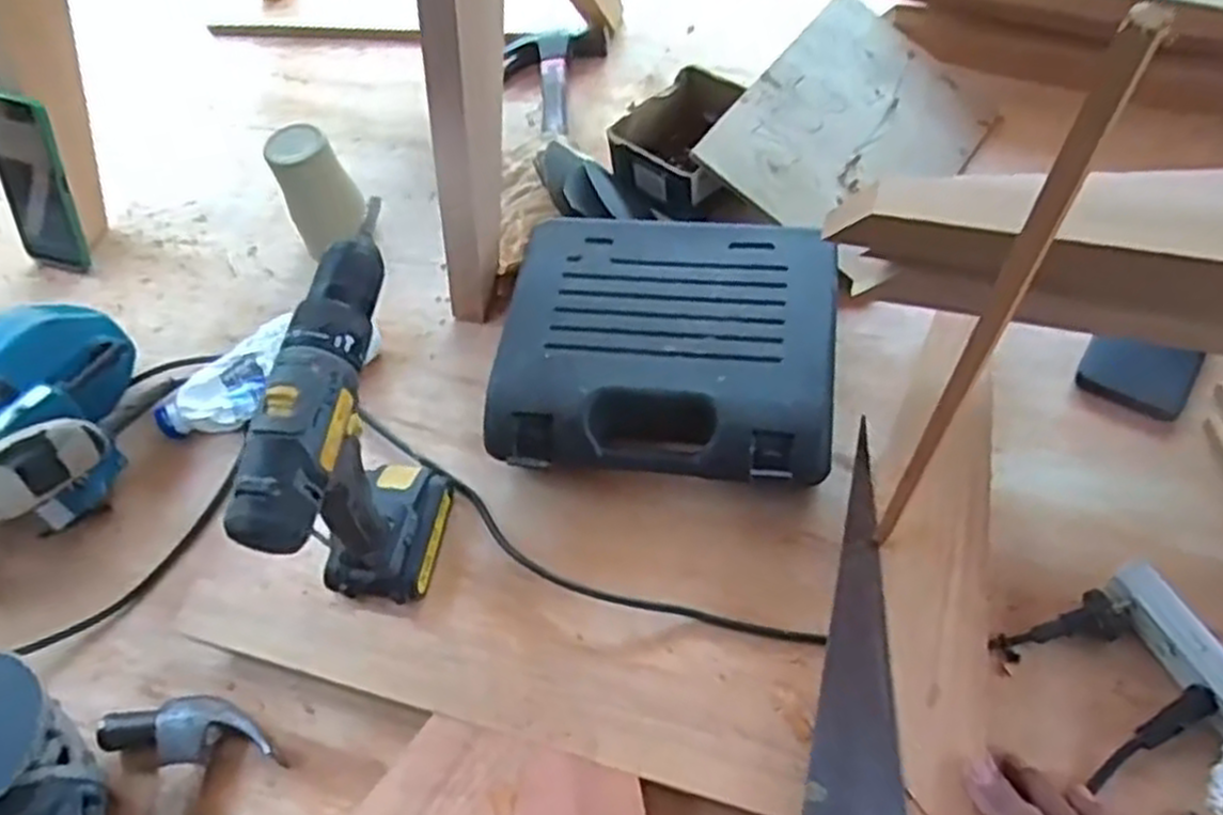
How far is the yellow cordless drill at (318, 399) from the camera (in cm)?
60.2
